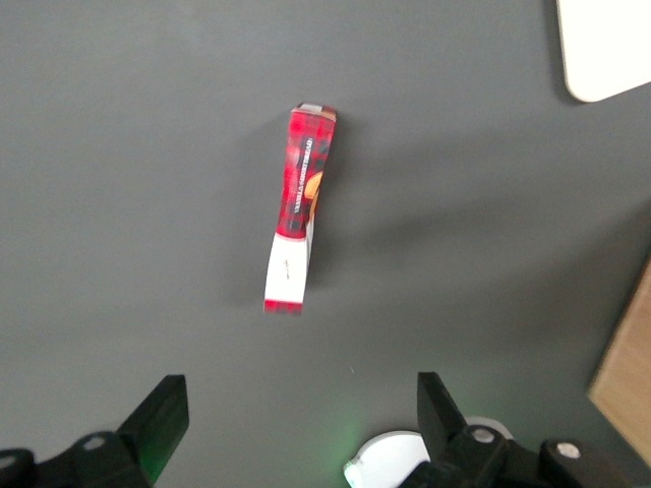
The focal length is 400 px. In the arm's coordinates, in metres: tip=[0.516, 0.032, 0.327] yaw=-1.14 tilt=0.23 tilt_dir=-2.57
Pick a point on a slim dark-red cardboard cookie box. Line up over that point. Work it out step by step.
Slim dark-red cardboard cookie box: at (295, 219)
Where the gripper would land: (305, 210)
Gap right in the picture ≈ -0.010 m
Gap up in the picture ≈ -0.007 m
Picture right, in the arm's axes = (cos(yaw), sin(yaw)) = (cos(-1.14), sin(-1.14)) = (0.418, -0.909)
Picture up, in the arm's axes = (-sin(yaw), cos(yaw)) = (0.909, 0.418)
Move = gap right × picture right + gap up × picture up = -0.010 × (0.418, -0.909) + (-0.007) × (0.909, 0.418) = (-0.011, 0.006) m
Target = tip + move = (0.516, 0.032) + (-0.011, 0.006) = (0.505, 0.038) m
Length of the move = √((-0.011)² + 0.006²) = 0.013 m
Lined up to begin with (within 0.02 m)? 0.013 < 0.02, so yes
